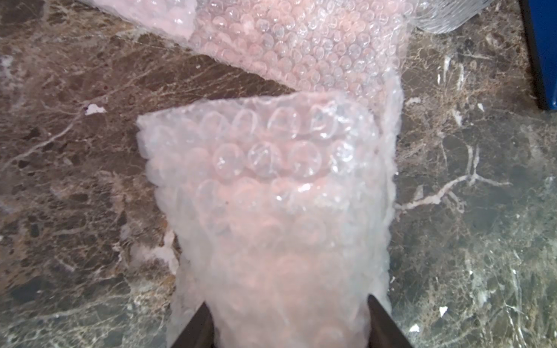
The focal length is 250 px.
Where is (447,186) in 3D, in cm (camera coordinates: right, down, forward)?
(13.5, 0.9, 19.6)

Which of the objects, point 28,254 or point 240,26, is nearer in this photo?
point 28,254

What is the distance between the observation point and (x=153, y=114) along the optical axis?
14.4 centimetres

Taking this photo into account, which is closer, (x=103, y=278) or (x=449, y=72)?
(x=103, y=278)

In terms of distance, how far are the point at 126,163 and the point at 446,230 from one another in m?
0.224

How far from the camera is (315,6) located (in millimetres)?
171

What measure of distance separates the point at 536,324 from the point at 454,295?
9.5cm

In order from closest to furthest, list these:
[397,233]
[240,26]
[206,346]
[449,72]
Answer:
[206,346], [240,26], [397,233], [449,72]

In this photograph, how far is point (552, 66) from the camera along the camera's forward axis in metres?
0.216

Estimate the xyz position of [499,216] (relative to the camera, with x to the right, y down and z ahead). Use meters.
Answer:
(0.190, 0.034, 0.209)

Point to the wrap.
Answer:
[270, 188]

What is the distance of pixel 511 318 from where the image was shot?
0.204 meters

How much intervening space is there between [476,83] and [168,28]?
246 mm

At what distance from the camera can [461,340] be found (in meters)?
0.189

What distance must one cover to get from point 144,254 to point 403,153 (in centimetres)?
18.1

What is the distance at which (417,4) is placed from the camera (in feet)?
0.624

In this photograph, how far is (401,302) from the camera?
178mm

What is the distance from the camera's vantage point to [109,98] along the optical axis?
14.0 cm
